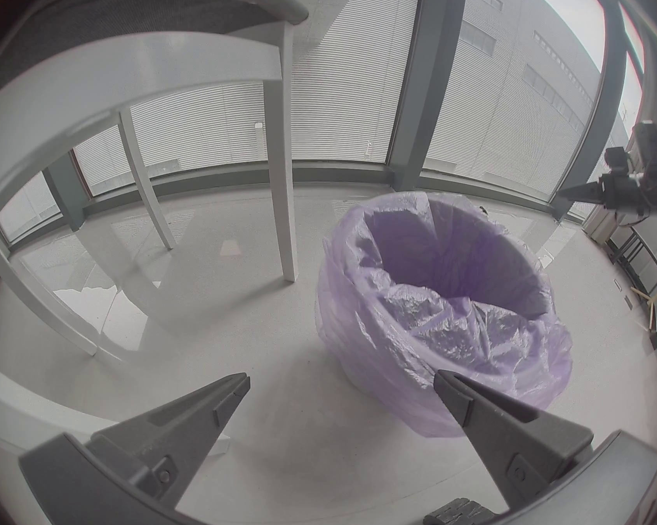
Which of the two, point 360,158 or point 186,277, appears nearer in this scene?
point 186,277

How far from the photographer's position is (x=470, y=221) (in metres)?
0.222

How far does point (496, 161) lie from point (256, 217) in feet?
3.868

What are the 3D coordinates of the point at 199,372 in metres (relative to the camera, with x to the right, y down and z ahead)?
(-0.226, 0.186, 0.282)

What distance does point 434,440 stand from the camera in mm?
220

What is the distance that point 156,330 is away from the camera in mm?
321

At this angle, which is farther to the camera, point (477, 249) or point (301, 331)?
point (301, 331)

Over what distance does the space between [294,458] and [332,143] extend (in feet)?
2.983

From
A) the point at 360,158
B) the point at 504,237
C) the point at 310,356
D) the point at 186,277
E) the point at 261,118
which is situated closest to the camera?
the point at 504,237

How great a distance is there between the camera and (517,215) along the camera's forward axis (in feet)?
2.741

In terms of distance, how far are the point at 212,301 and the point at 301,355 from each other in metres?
0.220

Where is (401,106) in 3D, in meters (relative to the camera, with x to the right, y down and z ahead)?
(0.254, -0.565, 0.589)

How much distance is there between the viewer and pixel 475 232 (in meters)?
0.220

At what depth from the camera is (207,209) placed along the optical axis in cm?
60.4

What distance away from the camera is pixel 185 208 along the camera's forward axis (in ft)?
1.994

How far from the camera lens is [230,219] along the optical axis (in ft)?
1.873

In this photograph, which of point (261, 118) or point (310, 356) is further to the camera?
point (261, 118)

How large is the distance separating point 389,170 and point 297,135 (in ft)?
1.255

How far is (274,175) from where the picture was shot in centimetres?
26.3

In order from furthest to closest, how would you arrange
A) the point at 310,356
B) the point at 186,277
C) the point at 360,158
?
the point at 360,158
the point at 186,277
the point at 310,356

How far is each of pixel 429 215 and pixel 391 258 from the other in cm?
7.3

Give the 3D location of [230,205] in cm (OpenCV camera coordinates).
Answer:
(-32.8, -19.3, 62.5)

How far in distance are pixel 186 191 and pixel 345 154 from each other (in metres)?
0.647
